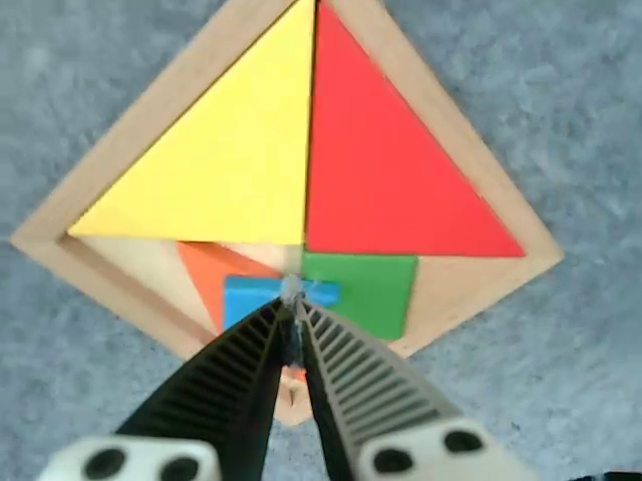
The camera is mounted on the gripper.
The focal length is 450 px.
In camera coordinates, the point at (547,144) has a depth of 13.5 centimeters.
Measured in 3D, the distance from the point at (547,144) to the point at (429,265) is 4.9 centimeters.
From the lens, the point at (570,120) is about 13.1 centimeters away.
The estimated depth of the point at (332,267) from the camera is 14.0 centimeters.
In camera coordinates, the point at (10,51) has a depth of 11.6 centimeters.
